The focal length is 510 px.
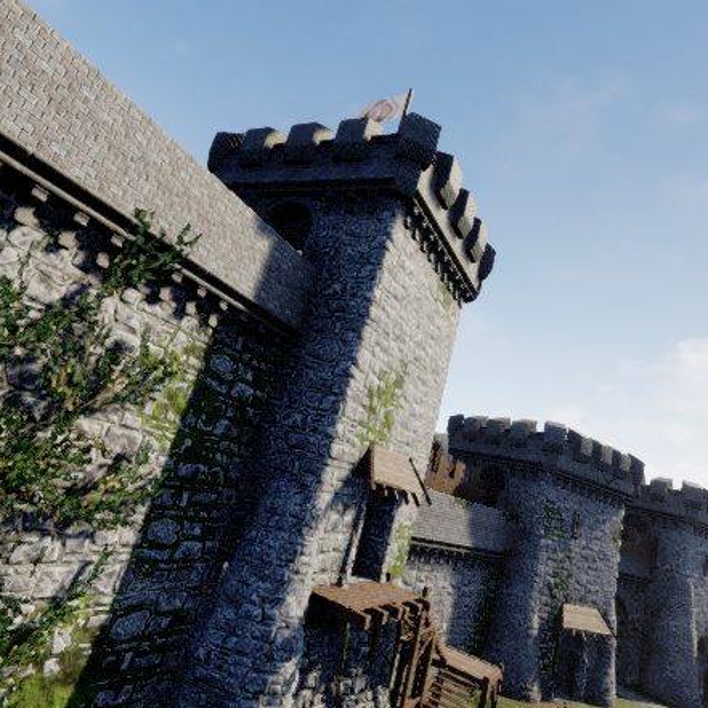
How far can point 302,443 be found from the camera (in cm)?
1761

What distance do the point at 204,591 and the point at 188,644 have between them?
58.0 inches

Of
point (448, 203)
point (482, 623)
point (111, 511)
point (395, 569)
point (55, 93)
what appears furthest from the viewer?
point (482, 623)

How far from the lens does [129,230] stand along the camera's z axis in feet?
40.7

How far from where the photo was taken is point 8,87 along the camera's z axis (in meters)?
9.60

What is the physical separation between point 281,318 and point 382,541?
34.3 feet

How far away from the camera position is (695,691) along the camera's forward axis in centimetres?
4380

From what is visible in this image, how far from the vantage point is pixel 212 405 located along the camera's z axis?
16439 millimetres

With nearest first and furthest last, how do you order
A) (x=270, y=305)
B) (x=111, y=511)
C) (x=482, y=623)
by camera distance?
(x=111, y=511), (x=270, y=305), (x=482, y=623)

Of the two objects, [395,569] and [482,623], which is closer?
[395,569]

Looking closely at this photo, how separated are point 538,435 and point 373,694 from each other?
869 inches

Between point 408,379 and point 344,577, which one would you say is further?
point 408,379

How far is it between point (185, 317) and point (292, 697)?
41.8 feet

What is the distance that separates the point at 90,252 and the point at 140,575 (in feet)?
29.5

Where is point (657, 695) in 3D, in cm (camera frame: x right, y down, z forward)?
(2467, 2745, 4420)

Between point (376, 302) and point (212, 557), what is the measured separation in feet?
33.1

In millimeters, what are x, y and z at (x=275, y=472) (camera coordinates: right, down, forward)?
(-2619, 3882, 17725)

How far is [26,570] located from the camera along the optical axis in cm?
1221

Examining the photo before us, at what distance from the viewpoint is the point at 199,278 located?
14698 millimetres

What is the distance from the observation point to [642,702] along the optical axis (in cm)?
4151

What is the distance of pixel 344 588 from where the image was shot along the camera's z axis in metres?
18.7

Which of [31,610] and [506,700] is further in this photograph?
[506,700]

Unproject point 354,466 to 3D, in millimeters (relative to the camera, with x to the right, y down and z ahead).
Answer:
(16, 3903, 18779)
